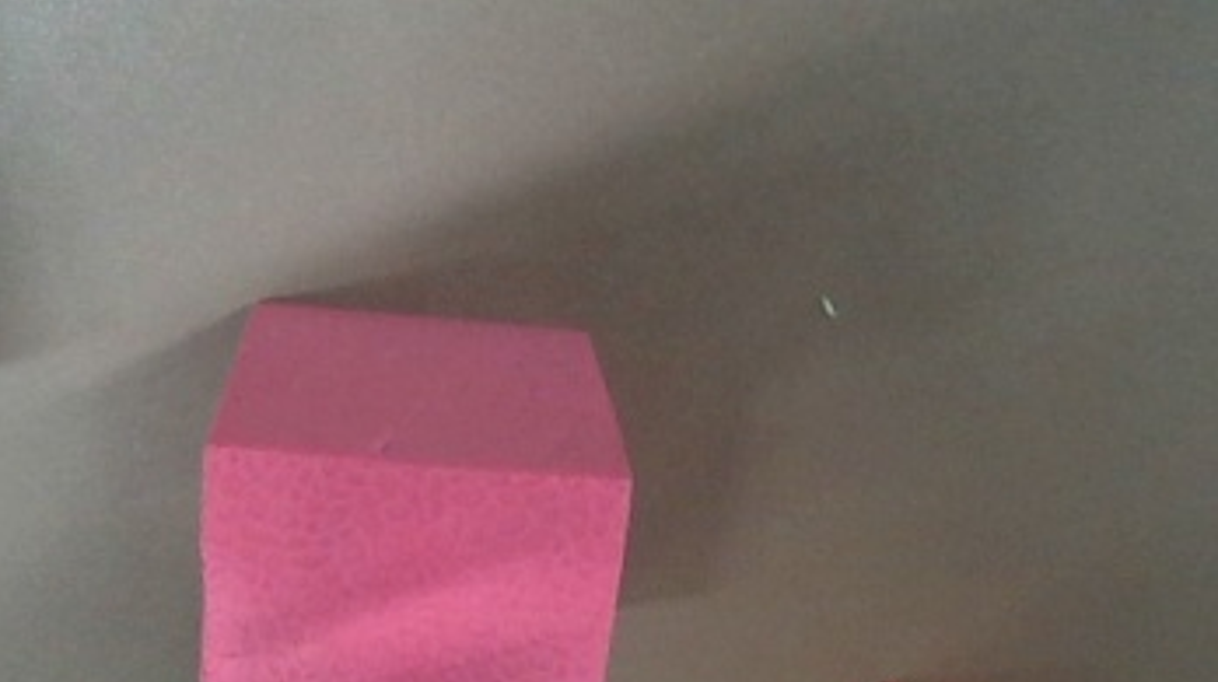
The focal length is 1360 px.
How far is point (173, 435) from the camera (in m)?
0.25
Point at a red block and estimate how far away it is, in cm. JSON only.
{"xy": [407, 610], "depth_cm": 19.5}
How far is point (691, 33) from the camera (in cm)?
22.5
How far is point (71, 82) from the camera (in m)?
0.22
